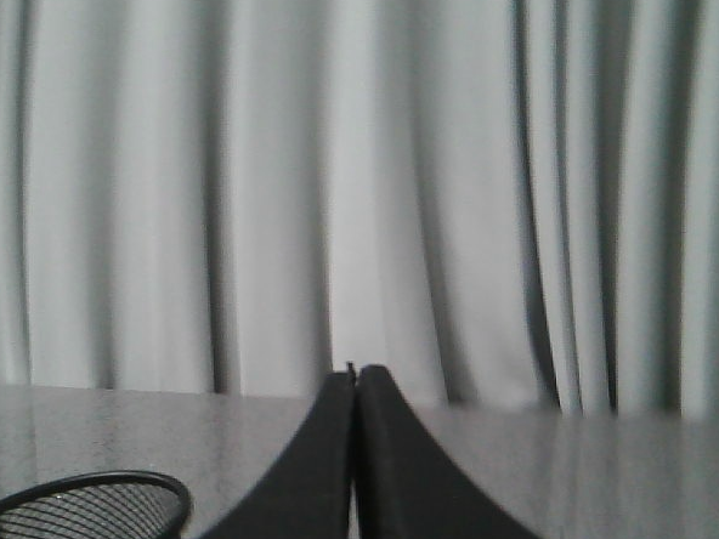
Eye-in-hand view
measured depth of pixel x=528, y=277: 66.4 cm.
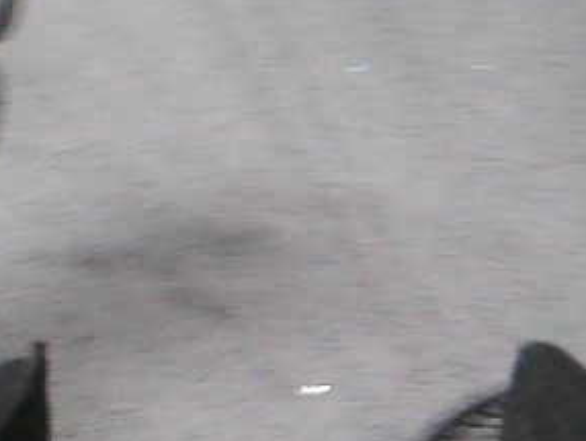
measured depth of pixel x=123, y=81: 62.4 cm.
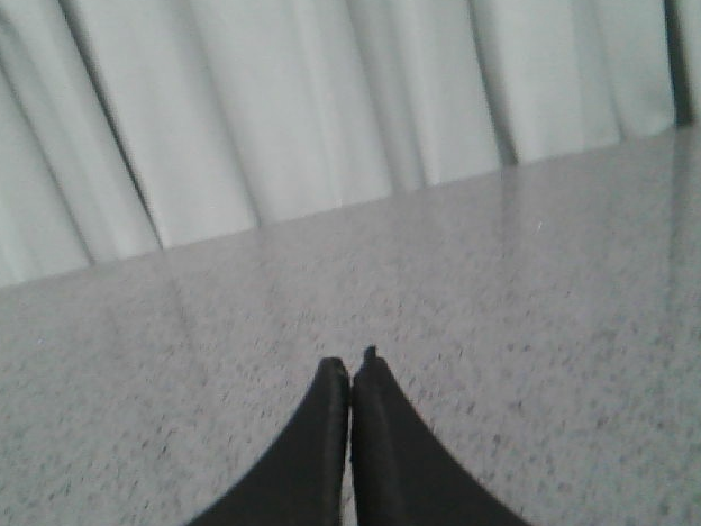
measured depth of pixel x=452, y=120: 61.2 cm.
